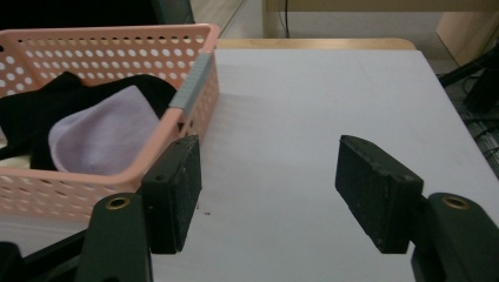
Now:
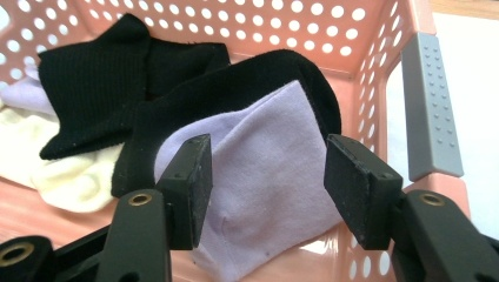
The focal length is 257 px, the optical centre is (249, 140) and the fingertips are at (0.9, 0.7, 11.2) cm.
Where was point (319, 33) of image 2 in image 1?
[175, 67]
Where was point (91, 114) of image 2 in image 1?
[27, 132]
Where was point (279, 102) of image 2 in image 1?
[120, 97]
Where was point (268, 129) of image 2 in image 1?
[116, 112]
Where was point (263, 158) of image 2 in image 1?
[114, 128]
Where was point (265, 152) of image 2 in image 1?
[116, 125]
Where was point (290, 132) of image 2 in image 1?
[131, 113]
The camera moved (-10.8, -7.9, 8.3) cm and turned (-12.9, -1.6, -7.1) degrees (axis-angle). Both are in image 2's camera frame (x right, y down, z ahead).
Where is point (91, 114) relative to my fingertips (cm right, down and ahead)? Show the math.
In image 1: (27, 132)
Lens distortion: small
Corrected for the turn = (27, 132) rotated by (12.9, 1.6, 7.1) degrees = (36, 46)
Shift in y = 46 − 114 = -68 px
Pixels from centre = 46 − 140 = -94 px
Depth = (focal length × move down − pixels from centre × move ahead) / shift = (257 × (-7.9) − (-94) × 8.3) / (-68) = (-2030.3 − (-780.2)) / (-68) = -1250.1 / (-68) = 18.4 cm
Right of the camera = (x − centre x) × depth / focal length = (91 − 249) × 18.4 / 257 = -11.3 cm
Down from the camera = (y − centre y) × depth / focal length = (114 − 140) × 18.4 / 257 = -1.9 cm
Offset = (right, down, depth) − fingertips = (-11.3, -1.9, 18.4) − (0.9, 0.7, 11.2) = (-12.2, -2.6, 7.2) cm
Between the fingers? no
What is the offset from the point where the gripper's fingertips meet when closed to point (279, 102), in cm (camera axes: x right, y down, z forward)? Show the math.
In image 1: (120, 97)
Lens distortion: small
Corrected for the turn = (120, 97) rotated by (12.9, 1.6, 7.1) degrees = (130, 19)
Shift in x = 130 − 279 = -149 px
Pixels from centre = 130 − 249 = -119 px
Depth = (focal length × move right − pixels from centre × move ahead) / shift = (257 × (-10.8) − (-119) × 8.3) / (-149) = (-2775.6 − (-987.7)) / (-149) = -1787.9 / (-149) = 12.0 cm
Right of the camera = (x − centre x) × depth / focal length = (279 − 249) × 12.0 / 257 = 1.4 cm
Down from the camera = (y − centre y) × depth / focal length = (102 − 140) × 12.0 / 257 = -1.8 cm
Offset = (right, down, depth) − fingertips = (1.4, -1.8, 12.0) − (0.9, 0.7, 11.2) = (0.5, -2.5, 0.8) cm
Between the fingers? no
